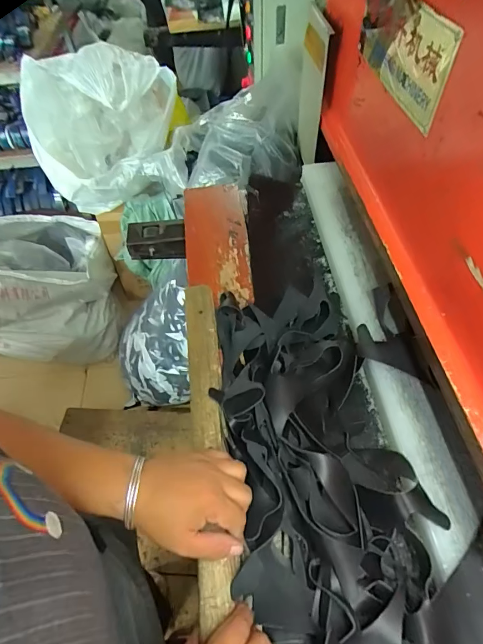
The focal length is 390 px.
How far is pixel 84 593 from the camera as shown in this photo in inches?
9.31

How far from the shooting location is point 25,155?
47.20 inches

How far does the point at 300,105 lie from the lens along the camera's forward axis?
108.7 centimetres

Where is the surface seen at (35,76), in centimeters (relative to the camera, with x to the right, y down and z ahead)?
(-50.1, -59.6, 93.7)

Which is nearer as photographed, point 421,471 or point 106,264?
point 421,471

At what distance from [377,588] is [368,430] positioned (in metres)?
0.170

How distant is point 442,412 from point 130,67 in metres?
1.187

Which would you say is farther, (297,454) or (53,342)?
(53,342)

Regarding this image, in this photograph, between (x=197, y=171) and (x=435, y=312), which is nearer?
(x=435, y=312)

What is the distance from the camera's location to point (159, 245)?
0.742 metres

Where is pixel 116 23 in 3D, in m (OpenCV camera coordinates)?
(-0.579, -1.389, 1.790)

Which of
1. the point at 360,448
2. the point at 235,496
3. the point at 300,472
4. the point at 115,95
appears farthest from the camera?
the point at 115,95

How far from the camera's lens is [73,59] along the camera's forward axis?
3.209 feet

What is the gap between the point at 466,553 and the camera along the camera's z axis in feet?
1.239

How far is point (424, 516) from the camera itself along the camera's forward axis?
39.4cm

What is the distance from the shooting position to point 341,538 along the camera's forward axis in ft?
1.251

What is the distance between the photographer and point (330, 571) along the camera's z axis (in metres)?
0.383

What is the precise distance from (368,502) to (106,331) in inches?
52.70

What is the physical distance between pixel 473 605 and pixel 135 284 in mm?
1607

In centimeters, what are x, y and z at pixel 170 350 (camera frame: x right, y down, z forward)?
(-24.4, 9.8, 131.8)

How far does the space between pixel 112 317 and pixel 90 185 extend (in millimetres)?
622

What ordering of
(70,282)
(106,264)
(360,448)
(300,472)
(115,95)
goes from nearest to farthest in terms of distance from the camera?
(300,472), (360,448), (115,95), (70,282), (106,264)

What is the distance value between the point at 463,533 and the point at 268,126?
84.7cm
